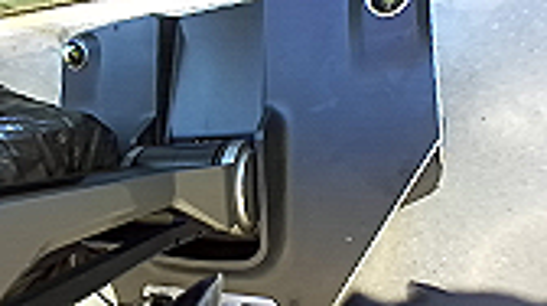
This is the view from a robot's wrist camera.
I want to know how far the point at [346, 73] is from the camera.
40.8 cm
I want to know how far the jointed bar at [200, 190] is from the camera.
31.9 cm
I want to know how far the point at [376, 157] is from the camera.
38.9 cm
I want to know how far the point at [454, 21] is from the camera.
61.2 cm
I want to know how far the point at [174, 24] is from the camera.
53.5 cm
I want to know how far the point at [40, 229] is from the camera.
17.0 cm
